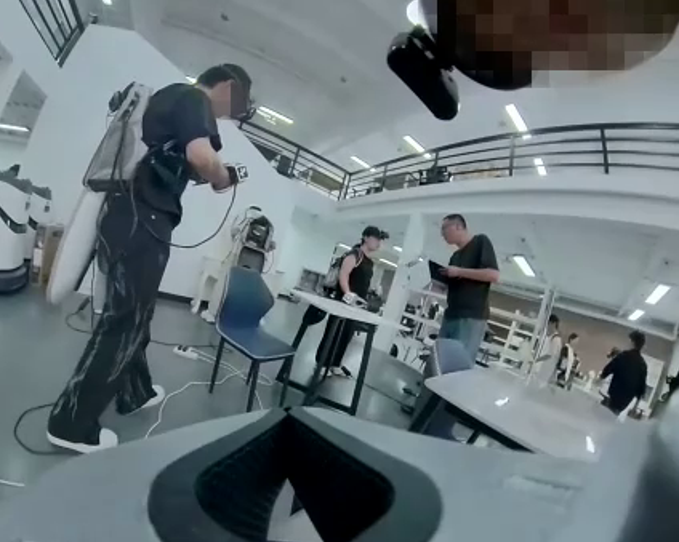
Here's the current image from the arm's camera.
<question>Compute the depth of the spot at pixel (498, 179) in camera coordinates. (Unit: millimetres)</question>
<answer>About 3065 mm.</answer>
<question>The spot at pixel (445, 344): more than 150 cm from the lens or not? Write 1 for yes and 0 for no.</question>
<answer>0</answer>
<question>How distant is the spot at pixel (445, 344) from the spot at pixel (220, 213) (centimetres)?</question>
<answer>About 312.3 cm.</answer>
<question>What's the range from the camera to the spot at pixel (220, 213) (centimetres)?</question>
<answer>About 300.3 cm.</answer>
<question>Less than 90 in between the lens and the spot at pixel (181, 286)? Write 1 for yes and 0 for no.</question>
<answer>0</answer>
